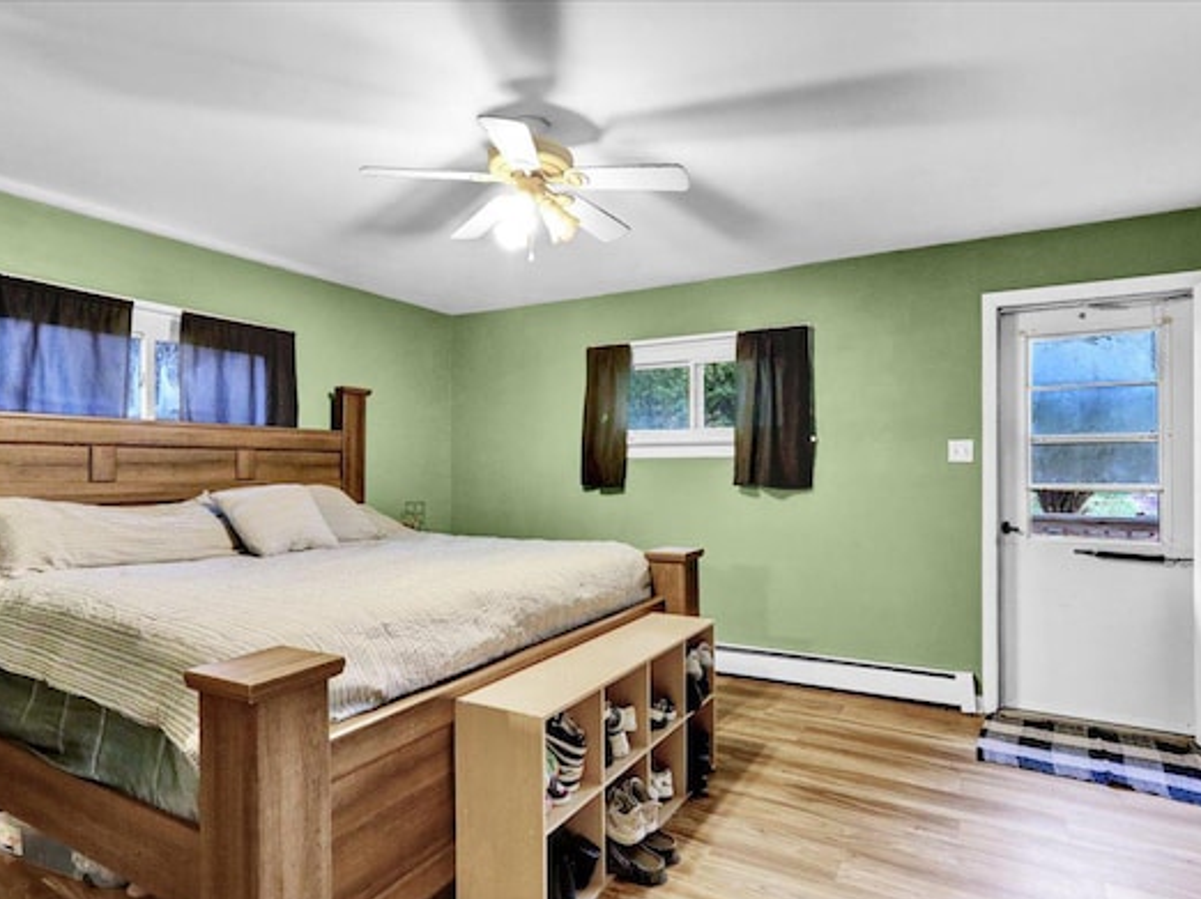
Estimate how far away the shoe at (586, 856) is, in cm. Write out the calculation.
Edge pixels: (569, 829), (580, 890)
Physical span across the line of sight ≈ 17.2 cm
Span in pixels = √((580 − 569)² + (890 − 829)²) = 62 px
Focal length ≈ 710 px
Depth = focal length × physical span ÷ span in pixels = 710 × 17.2 ÷ 62 = 197.0 cm
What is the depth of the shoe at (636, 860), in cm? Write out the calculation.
Edge pixels: (606, 860), (666, 868)
Physical span across the line of sight ≈ 17.7 cm
Span in pixels = √((666 − 606)² + (868 − 860)²) = 61 px
Depth = focal length × physical span ÷ span in pixels = 710 × 17.7 ÷ 61 = 206.0 cm
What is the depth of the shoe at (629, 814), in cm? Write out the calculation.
Edge pixels: (626, 782), (626, 846)
Physical span across the line of sight ≈ 19.3 cm
Span in pixels = 846 − 782 = 64 px
Depth = focal length × physical span ÷ span in pixels = 710 × 19.3 ÷ 64 = 214.1 cm
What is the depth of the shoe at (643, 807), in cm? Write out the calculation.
Edge pixels: (635, 776), (658, 830)
Physical span across the line of sight ≈ 18.7 cm
Span in pixels = √((658 − 635)² + (830 − 776)²) = 59 px
Depth = focal length × physical span ÷ span in pixels = 710 × 18.7 ÷ 59 = 225.0 cm
